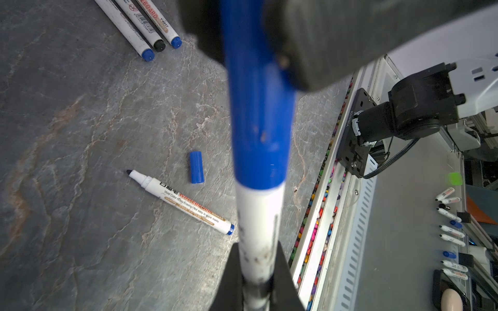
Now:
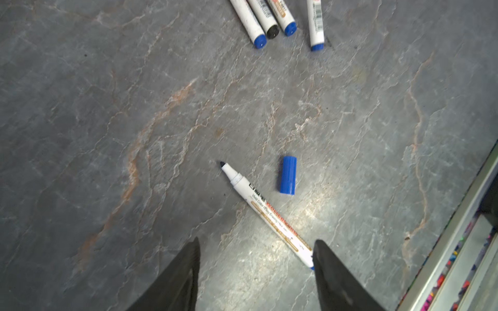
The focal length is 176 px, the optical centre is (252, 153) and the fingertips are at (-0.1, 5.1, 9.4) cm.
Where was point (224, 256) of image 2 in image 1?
[149, 252]
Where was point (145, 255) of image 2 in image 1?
[56, 282]
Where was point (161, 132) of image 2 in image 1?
[49, 156]
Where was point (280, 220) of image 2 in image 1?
[194, 205]
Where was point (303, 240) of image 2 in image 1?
[218, 215]
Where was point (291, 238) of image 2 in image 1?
[206, 216]
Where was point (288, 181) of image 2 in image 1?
[197, 172]
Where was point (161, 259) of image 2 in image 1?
[78, 279]
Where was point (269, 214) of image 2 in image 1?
[183, 203]
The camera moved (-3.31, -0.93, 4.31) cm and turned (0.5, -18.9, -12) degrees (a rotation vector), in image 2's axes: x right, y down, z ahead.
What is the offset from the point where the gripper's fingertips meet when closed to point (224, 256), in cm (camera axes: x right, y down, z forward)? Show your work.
Same point in image 1: (149, 252)
Lens distortion: small
Without the rotation = (149, 252) rotated by (-0.5, 18.9, 12) degrees = (201, 226)
Parallax in y = 226 − 256 = -30 px
Pixels from centre = 226 − 153 = 73 px
Depth = (focal length × move down − pixels from centre × move ahead) ÷ parallax = (176 × (-0.93) − 73 × 4.31) ÷ (-30) = (-163.68 − 314.63) ÷ (-30) = -478.31 ÷ (-30) = 15.9 cm
Right of the camera ≈ -2.5 cm
Down from the camera ≈ 8.7 cm
Offset = (right, down, depth) − fingertips = (-2.5, 8.7, 15.9) − (-0.1, 5.1, 9.4) = (-2.4, 3.6, 6.5) cm
If I closed now, would that point be between the fingertips? no
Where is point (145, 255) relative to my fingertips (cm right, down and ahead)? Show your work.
Same point in image 1: (56, 282)
Lens distortion: small
Without the rotation = (56, 282) rotated by (-0.5, 18.9, 12) degrees = (138, 224)
Parallax in y = 224 − 255 = -31 px
Pixels from centre = 224 − 153 = 71 px
Depth = (focal length × move down − pixels from centre × move ahead) ÷ parallax = (176 × (-0.93) − 71 × 4.31) ÷ (-31) = (-163.68 − 306.01) ÷ (-31) = -469.69 ÷ (-31) = 15.2 cm
Right of the camera ≈ -9.3 cm
Down from the camera ≈ 8.3 cm
Offset = (right, down, depth) − fingertips = (-9.3, 8.3, 15.2) − (-0.1, 5.1, 9.4) = (-9.2, 3.2, 5.8) cm
If I closed now, would that point be between the fingertips? no
